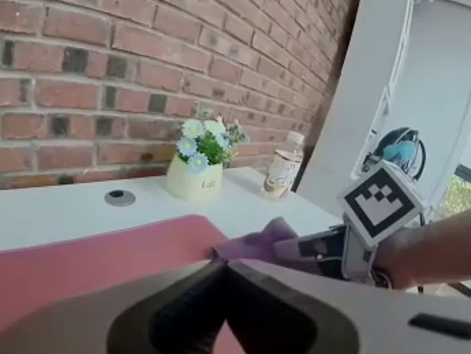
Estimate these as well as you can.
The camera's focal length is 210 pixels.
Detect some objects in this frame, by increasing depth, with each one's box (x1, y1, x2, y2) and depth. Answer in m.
1. flower pot: [167, 154, 223, 202], 0.424 m
2. plastic bottle: [262, 131, 304, 200], 0.495 m

